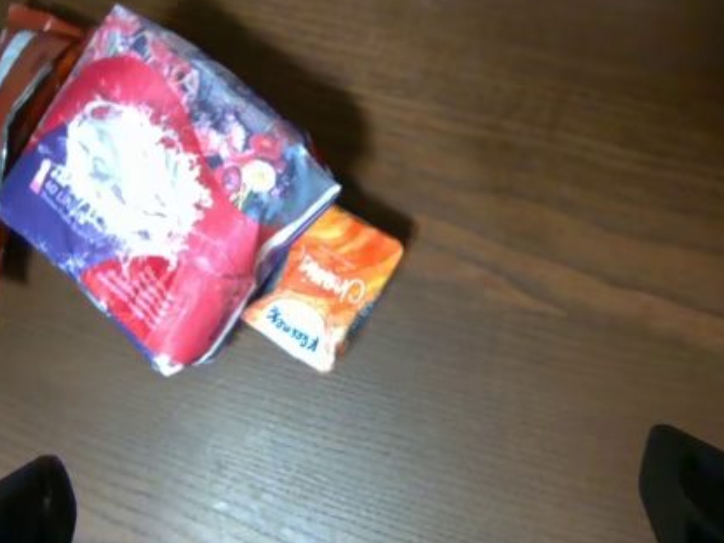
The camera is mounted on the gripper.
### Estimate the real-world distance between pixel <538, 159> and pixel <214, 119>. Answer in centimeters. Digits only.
16.0

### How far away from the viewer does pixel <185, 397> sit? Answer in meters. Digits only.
0.307

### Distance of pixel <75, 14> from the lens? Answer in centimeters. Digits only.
31.7

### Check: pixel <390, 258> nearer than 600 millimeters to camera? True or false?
True

